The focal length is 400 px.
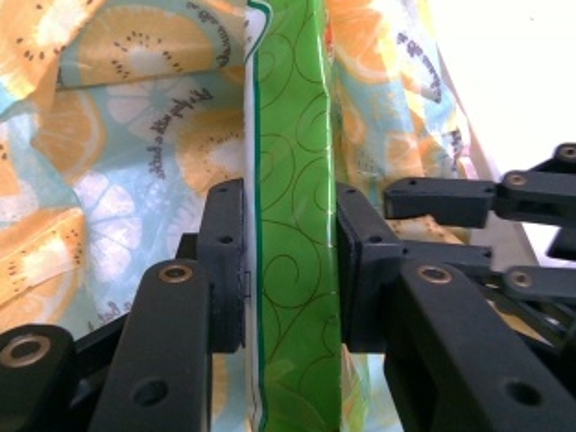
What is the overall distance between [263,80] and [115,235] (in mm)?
82

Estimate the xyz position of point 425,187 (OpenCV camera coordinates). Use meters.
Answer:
(0.051, -0.011, 0.156)

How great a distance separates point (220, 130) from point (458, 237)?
4.10 inches

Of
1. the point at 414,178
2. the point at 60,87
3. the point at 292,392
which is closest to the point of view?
the point at 292,392

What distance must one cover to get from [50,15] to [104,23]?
1.20 inches

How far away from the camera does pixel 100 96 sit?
0.137 m

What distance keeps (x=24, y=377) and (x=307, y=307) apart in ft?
0.166

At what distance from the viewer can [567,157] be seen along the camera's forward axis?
0.508ft

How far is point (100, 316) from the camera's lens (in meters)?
0.125

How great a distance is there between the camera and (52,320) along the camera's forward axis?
0.351 ft

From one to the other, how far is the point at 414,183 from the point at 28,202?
134 millimetres

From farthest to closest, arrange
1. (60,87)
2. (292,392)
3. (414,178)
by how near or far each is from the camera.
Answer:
(414,178)
(60,87)
(292,392)

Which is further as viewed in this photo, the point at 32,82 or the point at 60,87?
the point at 60,87

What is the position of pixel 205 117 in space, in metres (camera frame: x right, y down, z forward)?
(-0.032, -0.038, 0.154)

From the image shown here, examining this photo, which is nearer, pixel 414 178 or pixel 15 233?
pixel 15 233

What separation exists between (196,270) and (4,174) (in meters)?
0.073

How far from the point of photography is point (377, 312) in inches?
3.30

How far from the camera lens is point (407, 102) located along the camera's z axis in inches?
6.28

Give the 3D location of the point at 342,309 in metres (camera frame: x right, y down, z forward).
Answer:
(0.011, 0.020, 0.086)

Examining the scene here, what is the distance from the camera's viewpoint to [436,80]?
0.170 metres

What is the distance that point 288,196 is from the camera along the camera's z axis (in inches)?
3.36

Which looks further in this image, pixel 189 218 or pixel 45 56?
pixel 189 218

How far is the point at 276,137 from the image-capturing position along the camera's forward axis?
0.291 ft
